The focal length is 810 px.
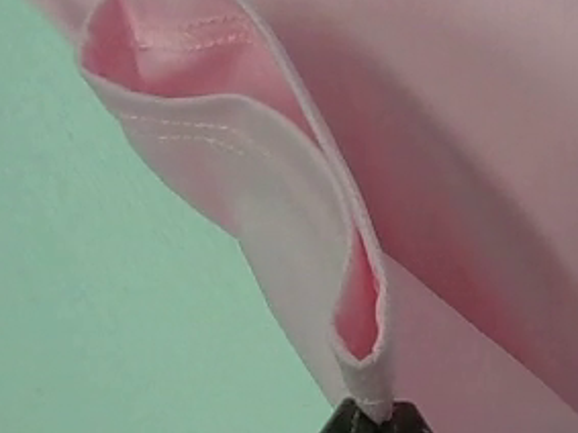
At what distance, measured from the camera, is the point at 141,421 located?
1.020 ft

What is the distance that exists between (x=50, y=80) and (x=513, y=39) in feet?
0.527

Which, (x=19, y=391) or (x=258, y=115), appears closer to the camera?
(x=258, y=115)

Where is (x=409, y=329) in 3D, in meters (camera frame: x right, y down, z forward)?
(0.035, 0.033, 0.230)

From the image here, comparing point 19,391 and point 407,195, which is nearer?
point 407,195

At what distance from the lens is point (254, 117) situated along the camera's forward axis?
0.215m

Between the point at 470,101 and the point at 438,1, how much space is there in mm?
27

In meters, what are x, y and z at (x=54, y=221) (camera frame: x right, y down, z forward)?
(-0.085, 0.003, 0.305)

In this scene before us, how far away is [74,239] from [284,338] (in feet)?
0.294

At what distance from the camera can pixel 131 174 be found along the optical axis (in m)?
0.281

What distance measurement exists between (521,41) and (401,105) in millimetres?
37

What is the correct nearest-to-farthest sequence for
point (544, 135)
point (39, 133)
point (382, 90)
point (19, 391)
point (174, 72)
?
point (544, 135), point (382, 90), point (174, 72), point (39, 133), point (19, 391)

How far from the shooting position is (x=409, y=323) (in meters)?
0.231

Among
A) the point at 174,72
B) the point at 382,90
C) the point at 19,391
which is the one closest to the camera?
the point at 382,90

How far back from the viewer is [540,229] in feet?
0.699

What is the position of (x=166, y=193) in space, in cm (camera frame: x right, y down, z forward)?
(-4.0, -0.7, 27.6)

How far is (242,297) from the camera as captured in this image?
272mm

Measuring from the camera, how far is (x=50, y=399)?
0.334 m

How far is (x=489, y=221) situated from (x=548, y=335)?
0.120 feet

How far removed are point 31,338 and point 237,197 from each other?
0.132 meters

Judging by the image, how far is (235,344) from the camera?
27.8cm

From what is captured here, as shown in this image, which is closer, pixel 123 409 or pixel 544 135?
pixel 544 135

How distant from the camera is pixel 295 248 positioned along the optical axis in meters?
0.236
